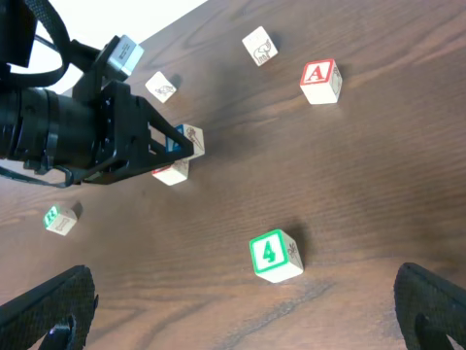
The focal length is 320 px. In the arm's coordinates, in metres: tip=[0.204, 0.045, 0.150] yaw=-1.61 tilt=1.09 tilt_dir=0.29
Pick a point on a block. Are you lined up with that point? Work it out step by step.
Block: pixel (278, 265)
Where the gripper would land if lowered straight down: (366, 336)
Offset right in the picture ≈ -0.049 m
Offset up in the picture ≈ 0.047 m
Picture right, in the arm's axes = (cos(yaw), sin(yaw)) = (cos(-1.61), sin(-1.61)) = (-0.039, -0.999)
Picture up, in the arm's axes = (-sin(yaw), cos(yaw)) = (0.999, -0.039)
Move = offset right × picture right + offset up × picture up = -0.049 × (-0.039, -0.999) + 0.047 × (0.999, -0.039) = (0.049, 0.047) m
Target = tip + move = (0.204, 0.045) + (0.049, 0.047) = (0.253, 0.092) m
Distance to move = √(0.049² + 0.047²) = 0.068 m
Lined up (within 0.02 m)? 0.068 ≥ 0.02, so no
